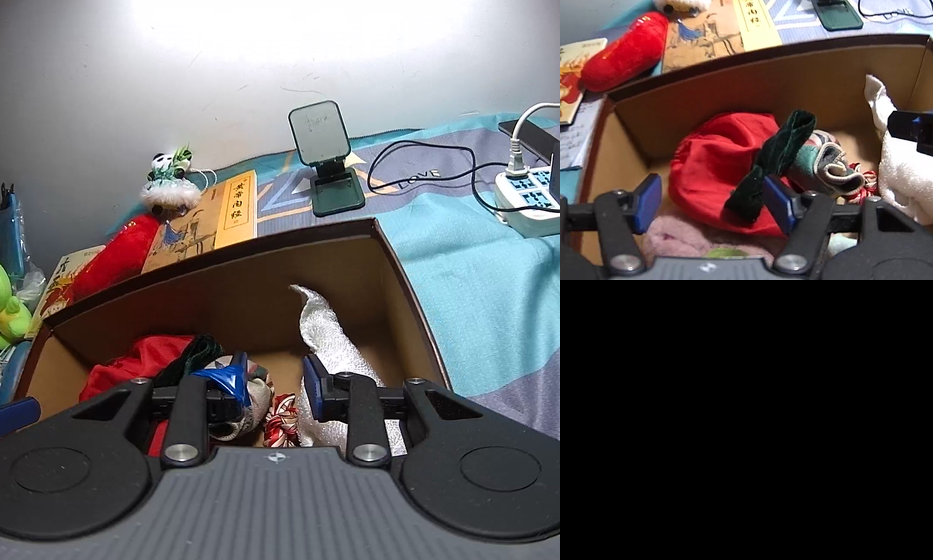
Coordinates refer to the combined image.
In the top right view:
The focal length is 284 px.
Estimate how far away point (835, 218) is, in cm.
8.8
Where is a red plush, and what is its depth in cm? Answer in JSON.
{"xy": [626, 56], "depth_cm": 41.5}
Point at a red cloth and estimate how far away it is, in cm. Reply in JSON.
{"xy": [717, 159], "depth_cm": 21.8}
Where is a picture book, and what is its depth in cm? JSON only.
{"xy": [561, 83], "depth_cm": 47.0}
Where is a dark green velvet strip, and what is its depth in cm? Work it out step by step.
Pixel: (778, 159)
Opposite edges: (757, 153), (785, 172)
Size in the image = √((785 - 757)² + (172 - 153)²) = 34 px
Actual size ≈ 2.7 cm
Distance from the camera = focal length · actual size / size in the image = 284 · 2.7 / 34 = 22.6 cm
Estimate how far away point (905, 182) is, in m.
0.193
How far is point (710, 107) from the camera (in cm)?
26.7
